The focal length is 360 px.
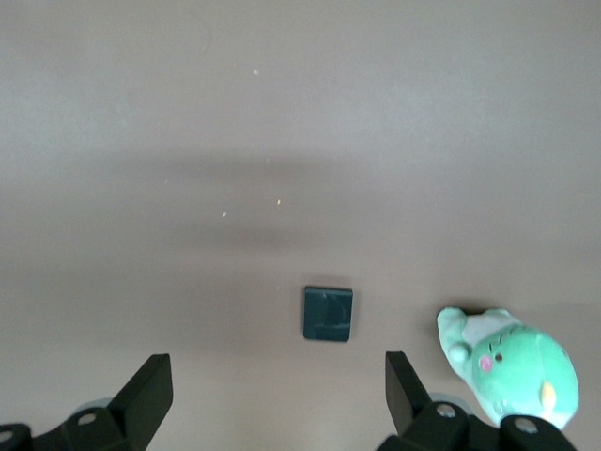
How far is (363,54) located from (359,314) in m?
0.36

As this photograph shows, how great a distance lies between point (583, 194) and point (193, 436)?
715 millimetres

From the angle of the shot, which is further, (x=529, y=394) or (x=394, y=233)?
(x=394, y=233)

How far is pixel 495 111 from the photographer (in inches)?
18.52

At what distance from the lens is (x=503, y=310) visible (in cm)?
52.5

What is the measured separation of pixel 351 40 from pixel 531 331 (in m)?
0.41

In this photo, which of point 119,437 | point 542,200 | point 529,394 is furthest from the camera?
point 542,200

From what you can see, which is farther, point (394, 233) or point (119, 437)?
point (394, 233)

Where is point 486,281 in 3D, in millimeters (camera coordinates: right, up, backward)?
(266, -79, -523)

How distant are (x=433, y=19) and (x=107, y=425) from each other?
520 mm

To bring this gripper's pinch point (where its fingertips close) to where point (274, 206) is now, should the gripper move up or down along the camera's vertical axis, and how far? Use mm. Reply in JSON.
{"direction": "up", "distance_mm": 90}

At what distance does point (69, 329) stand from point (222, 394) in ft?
0.91

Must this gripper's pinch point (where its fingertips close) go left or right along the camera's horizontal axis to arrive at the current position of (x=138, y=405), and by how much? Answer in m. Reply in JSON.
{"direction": "left", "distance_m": 0.044}

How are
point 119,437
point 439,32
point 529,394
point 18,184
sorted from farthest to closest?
point 18,184, point 439,32, point 529,394, point 119,437

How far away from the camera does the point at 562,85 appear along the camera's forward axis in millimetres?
456

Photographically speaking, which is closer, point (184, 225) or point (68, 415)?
point (184, 225)

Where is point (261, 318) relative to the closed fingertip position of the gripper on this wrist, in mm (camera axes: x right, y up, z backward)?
(-53, -82, -402)

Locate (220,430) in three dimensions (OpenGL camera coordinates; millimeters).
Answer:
(-142, -351, -621)

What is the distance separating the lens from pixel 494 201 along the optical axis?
0.50 metres

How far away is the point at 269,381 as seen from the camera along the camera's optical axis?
59.0cm

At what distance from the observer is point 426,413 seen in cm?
10.4

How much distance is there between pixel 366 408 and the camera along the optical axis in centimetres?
58.7

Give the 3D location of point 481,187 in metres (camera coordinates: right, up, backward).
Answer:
(0.244, 0.054, -0.494)

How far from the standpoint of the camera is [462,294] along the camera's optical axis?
1.739 feet

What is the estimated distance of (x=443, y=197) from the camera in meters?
0.50

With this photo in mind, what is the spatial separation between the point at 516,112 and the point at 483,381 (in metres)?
0.34

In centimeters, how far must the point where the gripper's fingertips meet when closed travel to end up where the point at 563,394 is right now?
35.5
